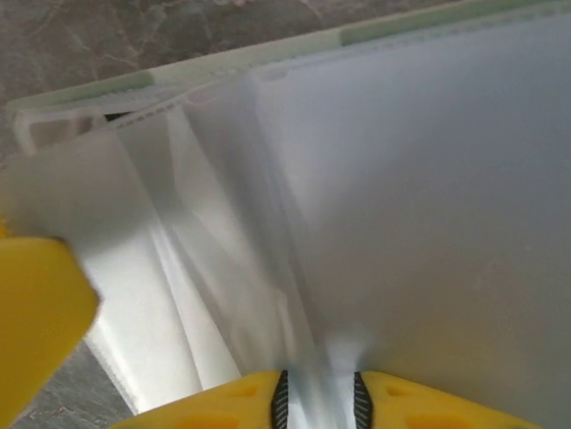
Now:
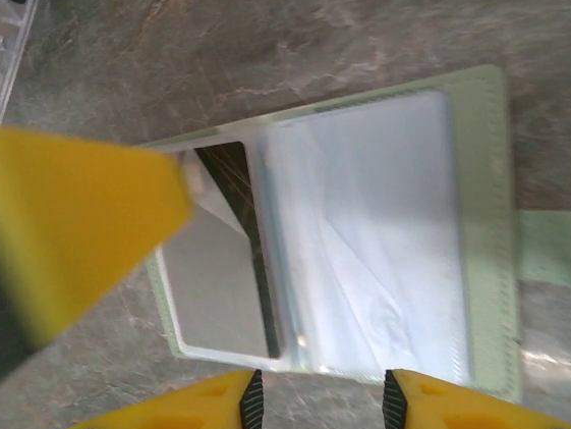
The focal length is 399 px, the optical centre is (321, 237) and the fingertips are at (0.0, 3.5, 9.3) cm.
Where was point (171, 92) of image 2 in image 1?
[69, 3]
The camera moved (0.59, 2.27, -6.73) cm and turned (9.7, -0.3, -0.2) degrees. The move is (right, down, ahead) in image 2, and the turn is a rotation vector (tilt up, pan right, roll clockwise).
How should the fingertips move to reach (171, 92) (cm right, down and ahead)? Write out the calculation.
Same point in image 1: (69, 3)
Lens distortion: small
With the camera's turn undone = (69, 3) rotated by (-9.7, 0.3, 0.2) degrees = (92, 86)
Parallax in x = 92 − 171 = -79 px
Pixels from centre = 92 − 321 = -229 px
Depth = (focal length × move right − pixels from centre × move ahead) / parallax = (399 × 0.59 − (-229) × (-6.73)) / (-79) = (235.41 − 1541.17) / (-79) = -1305.76 / (-79) = 16.5 cm
Right of the camera = (x − centre x) × depth / focal length = (171 − 321) × 16.5 / 399 = -6.2 cm
Down from the camera = (y − centre y) × depth / focal length = (92 − 237) × 16.5 / 399 = -6.0 cm
From the fingertips = (right, down, depth) − fingertips = (-6.2, -6.0, 16.5) − (0.0, 3.5, 9.3) = (-6.2, -9.5, 7.2) cm
Would closing now pinch that exact spot? no
